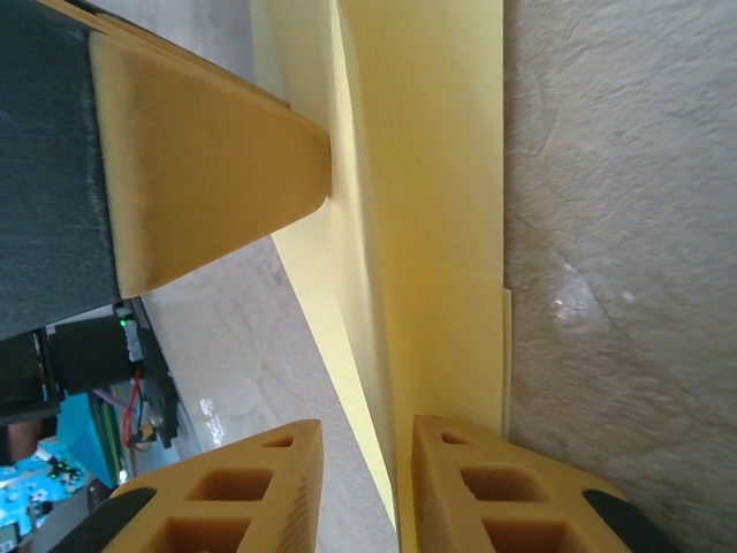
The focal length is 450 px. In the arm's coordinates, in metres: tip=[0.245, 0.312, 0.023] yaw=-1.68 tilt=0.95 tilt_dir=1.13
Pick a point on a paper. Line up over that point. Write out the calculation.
Paper: pixel (400, 77)
Where the gripper would land: (409, 420)
Offset right in the image ≈ -0.004 m
Offset up in the image ≈ 0.072 m
Image right, in the arm's axes = (cos(yaw), sin(yaw)) = (cos(-1.68), sin(-1.68)) = (-0.109, -0.994)
Image up, in the arm's axes = (-sin(yaw), cos(yaw)) = (0.994, -0.109)
Move = offset right * image right + offset up * image up = -0.004 * (-0.109, -0.994) + 0.072 * (0.994, -0.109) = (0.072, -0.004) m
Goal = tip + move = (0.245, 0.312) + (0.072, -0.004) = (0.317, 0.308) m
Length of the move = sqrt(0.072^2 + (-0.004)^2) = 0.072 m
Lined up to begin with (within 0.02 m)? 0.072 >= 0.02, so no
